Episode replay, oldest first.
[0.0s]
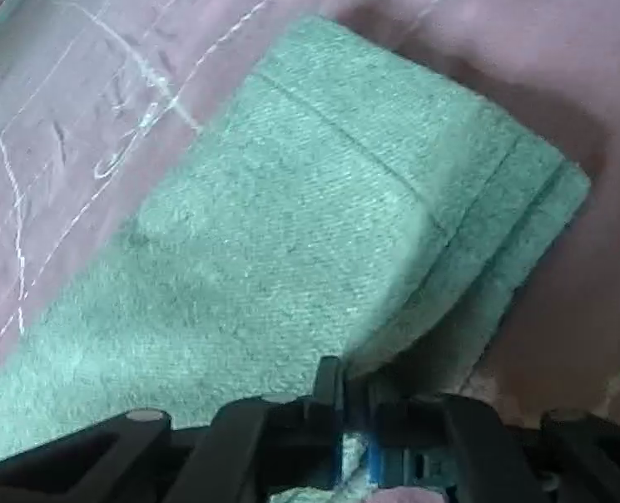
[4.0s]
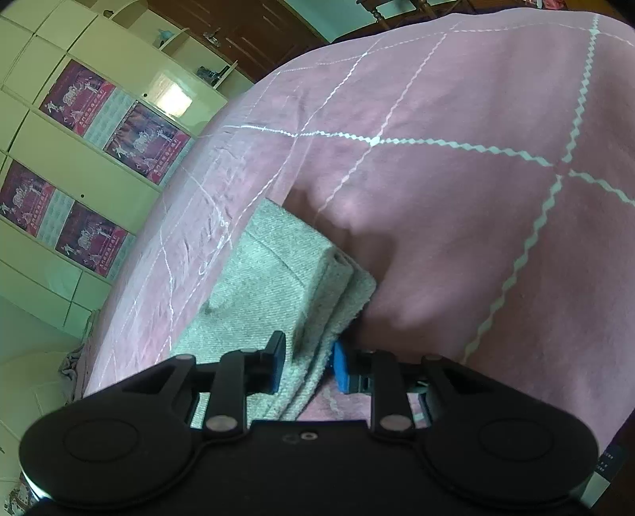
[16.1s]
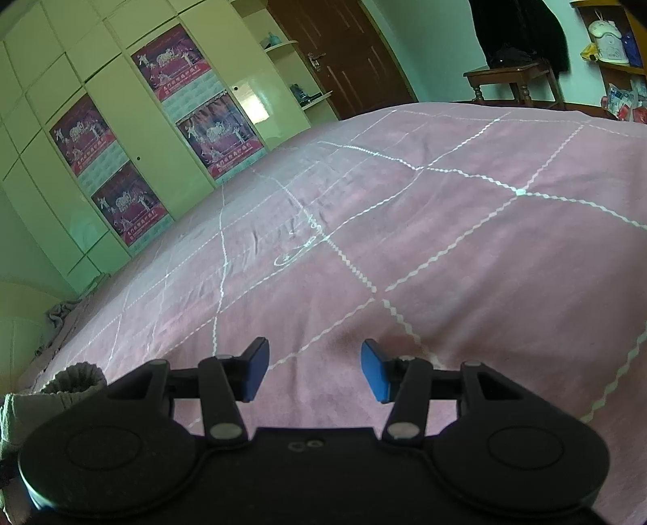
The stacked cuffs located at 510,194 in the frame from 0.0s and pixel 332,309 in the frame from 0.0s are five centimetres apart.
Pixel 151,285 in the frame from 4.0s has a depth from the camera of forty-nine centimetres.
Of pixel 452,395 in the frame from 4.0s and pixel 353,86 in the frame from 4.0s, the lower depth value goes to pixel 452,395 in the frame from 4.0s.
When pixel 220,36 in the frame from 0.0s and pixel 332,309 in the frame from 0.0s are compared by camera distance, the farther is pixel 220,36 in the frame from 0.0s.
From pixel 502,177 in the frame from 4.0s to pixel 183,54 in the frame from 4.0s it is two hundred twenty-five centimetres.
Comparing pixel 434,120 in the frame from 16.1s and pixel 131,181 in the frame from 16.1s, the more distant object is pixel 131,181 in the frame from 16.1s.
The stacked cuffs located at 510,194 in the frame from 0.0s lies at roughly thirteen centimetres from the camera.
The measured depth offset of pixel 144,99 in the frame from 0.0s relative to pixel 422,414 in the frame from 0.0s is twenty-three centimetres.
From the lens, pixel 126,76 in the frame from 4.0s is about one hundred eighteen centimetres away.
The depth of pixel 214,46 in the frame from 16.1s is one hundred thirty-one centimetres.
